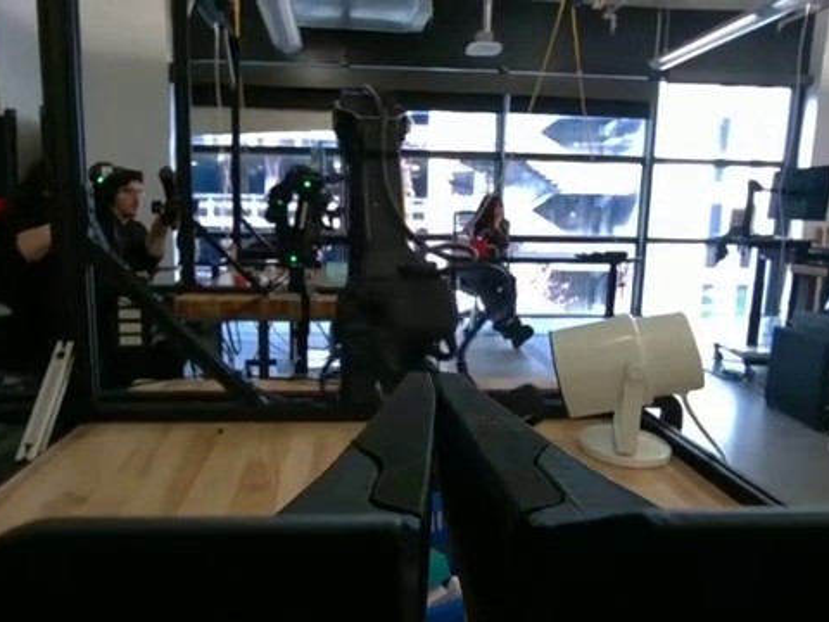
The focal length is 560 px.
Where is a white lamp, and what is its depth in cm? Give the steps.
Position in the image: (626, 356)
Edges: (617, 317), (651, 466)
Size in the image = √((651 - 617)² + (466 - 317)²) = 153 px
Real size ≈ 16.9 cm
Depth = focal length × real size / size in the image = 560 × 16.9 / 153 = 61.9 cm
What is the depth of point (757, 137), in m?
4.173
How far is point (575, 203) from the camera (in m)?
4.295
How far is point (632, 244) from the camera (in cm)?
431.4
